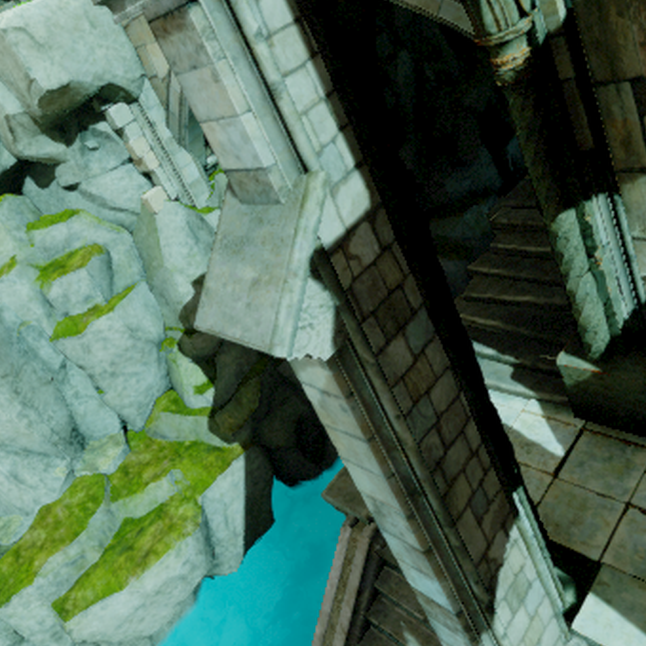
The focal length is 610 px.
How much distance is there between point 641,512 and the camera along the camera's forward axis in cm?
767

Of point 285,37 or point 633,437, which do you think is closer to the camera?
point 285,37

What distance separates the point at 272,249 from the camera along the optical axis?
382 centimetres

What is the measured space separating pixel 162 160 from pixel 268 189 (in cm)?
1057

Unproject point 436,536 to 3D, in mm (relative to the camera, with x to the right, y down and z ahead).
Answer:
(827, 1634, 5376)

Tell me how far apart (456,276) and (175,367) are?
849 centimetres

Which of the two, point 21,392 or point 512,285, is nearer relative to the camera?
point 512,285

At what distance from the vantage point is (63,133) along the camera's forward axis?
500 inches

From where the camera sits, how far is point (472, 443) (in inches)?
212

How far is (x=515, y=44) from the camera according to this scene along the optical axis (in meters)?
5.83

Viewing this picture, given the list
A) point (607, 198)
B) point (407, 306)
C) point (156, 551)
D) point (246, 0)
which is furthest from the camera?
point (156, 551)

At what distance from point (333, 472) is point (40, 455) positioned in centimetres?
742

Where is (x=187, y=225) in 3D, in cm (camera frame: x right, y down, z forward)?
(-330, -238, 1408)

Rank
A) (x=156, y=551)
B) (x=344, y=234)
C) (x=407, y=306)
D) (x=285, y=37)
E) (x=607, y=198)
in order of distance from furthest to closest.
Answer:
1. (x=156, y=551)
2. (x=607, y=198)
3. (x=407, y=306)
4. (x=344, y=234)
5. (x=285, y=37)

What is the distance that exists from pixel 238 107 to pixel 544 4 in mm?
3847

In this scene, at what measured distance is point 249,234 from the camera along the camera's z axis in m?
4.00

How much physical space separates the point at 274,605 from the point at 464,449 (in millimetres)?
11367

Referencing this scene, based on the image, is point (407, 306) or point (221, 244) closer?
point (221, 244)

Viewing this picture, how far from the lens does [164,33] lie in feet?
11.0

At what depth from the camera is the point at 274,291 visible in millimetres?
3742

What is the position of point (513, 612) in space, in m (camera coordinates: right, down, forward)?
(1.59, 2.47, 6.20)

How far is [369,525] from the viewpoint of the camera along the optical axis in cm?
880

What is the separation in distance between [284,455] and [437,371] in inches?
448
